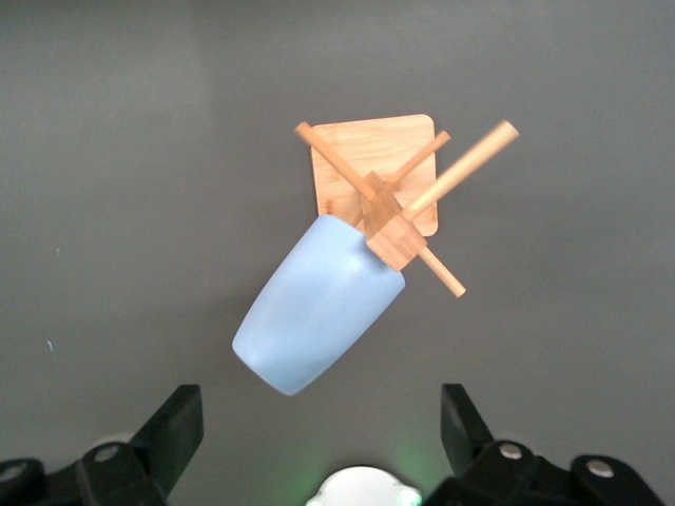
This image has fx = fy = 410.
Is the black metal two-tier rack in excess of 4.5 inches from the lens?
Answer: No black metal two-tier rack in view, so I can't say.
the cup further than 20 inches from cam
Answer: no
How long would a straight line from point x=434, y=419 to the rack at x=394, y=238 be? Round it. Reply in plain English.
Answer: Roughly 20 inches.
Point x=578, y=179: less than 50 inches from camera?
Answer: yes
